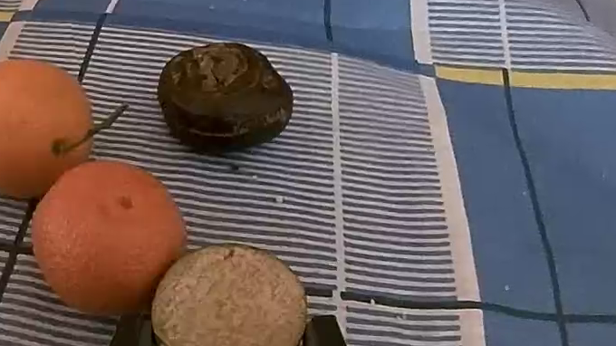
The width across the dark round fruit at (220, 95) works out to four centimetres.
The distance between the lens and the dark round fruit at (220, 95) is seventeen centimetres.
